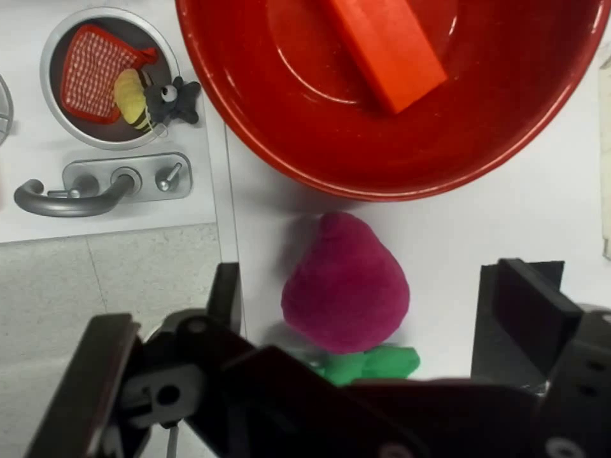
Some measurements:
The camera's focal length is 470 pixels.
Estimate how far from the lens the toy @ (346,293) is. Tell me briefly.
It's about 0.213 m away.
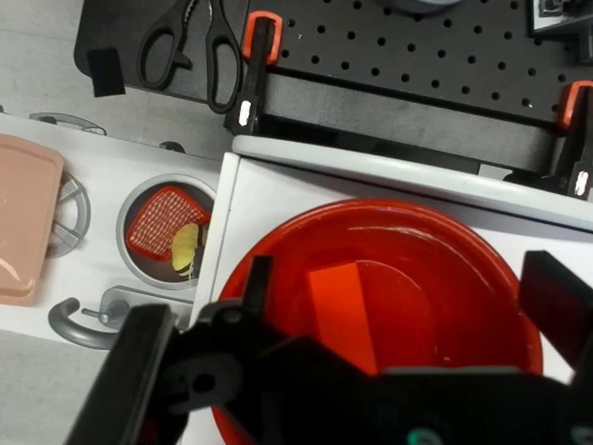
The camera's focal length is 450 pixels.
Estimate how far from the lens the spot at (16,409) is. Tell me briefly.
It's about 1.144 m away.
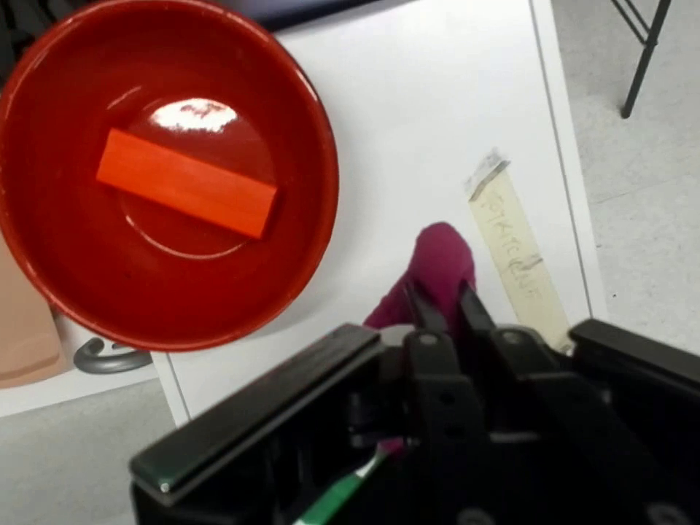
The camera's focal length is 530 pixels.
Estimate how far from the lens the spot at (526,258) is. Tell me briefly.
It's about 0.292 m away.
